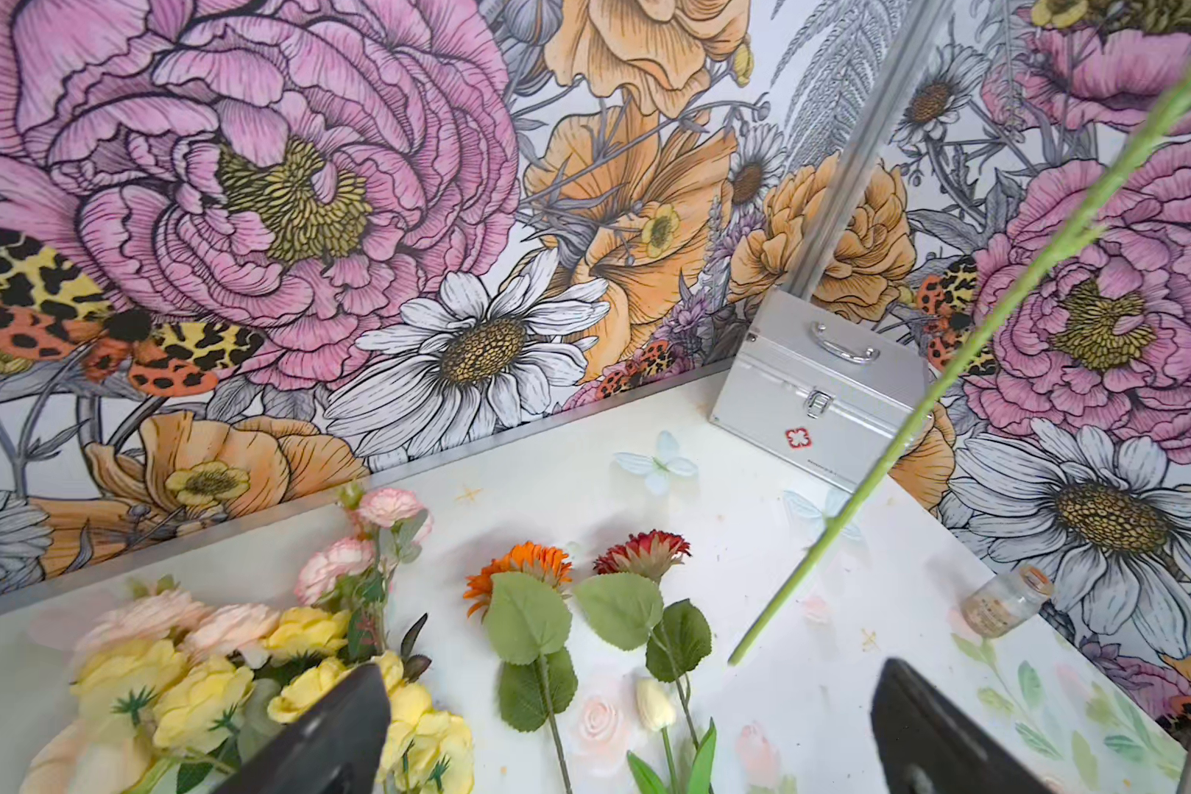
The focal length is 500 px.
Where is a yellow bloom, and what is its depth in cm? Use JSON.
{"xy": [192, 709], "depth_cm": 33.2}
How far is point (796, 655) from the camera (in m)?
0.538
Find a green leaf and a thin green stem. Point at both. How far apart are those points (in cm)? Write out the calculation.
Green leaf: pixel (619, 599), depth ~ 50.6 cm
Thin green stem: pixel (541, 660), depth ~ 44.7 cm
Gap in the image plane ~ 7.5 cm
Depth gap = 50.6 - 44.7 = 5.9 cm
Straight-line distance = sqrt(gap in the image plane**2 + depth gap**2) = sqrt(7.5**2 + 5.9**2) = 9.5 cm
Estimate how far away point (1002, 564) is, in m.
0.736
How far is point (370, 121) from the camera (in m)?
0.375
